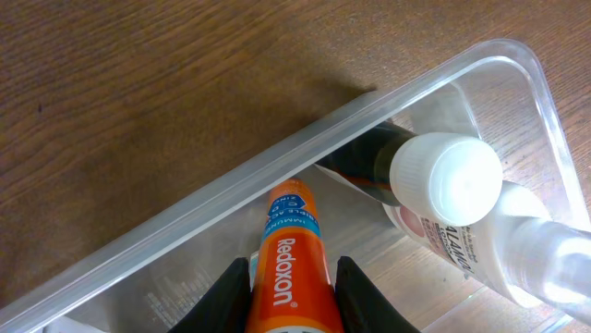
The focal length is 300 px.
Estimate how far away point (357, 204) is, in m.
0.217
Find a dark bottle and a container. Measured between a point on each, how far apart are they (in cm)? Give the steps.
Dark bottle: at (360, 161), depth ≈ 12.6 cm
Container: at (481, 97), depth ≈ 13.8 cm
Offset in the image plane ≈ 6.6 cm
Depth offset = 13.8 - 12.6 = 1.2 cm
Total distance = √(offset in the image plane² + depth offset²) = √(6.6² + 1.2²) = 6.7 cm
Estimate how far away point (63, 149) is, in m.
0.176
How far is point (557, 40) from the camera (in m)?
0.225
